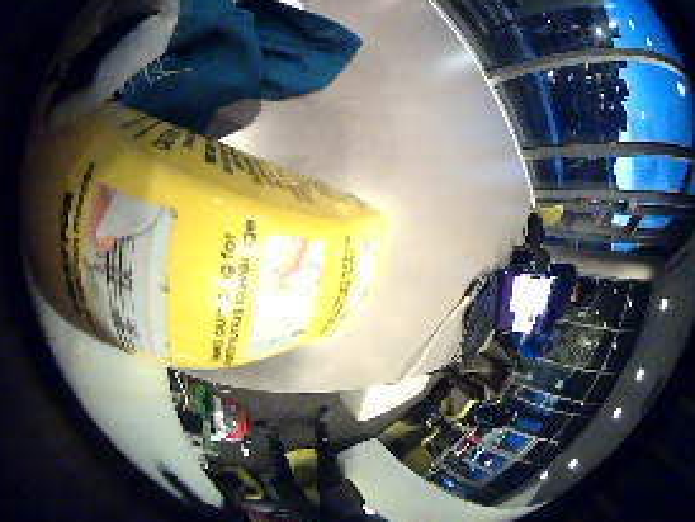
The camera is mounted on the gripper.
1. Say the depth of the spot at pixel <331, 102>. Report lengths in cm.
18.7 centimetres.
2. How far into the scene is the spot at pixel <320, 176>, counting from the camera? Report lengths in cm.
21.4 centimetres.
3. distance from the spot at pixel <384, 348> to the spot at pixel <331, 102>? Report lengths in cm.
41.8 centimetres.
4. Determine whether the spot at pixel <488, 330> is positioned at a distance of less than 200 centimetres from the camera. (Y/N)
Y.
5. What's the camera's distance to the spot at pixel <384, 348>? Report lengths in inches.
14.2 inches.
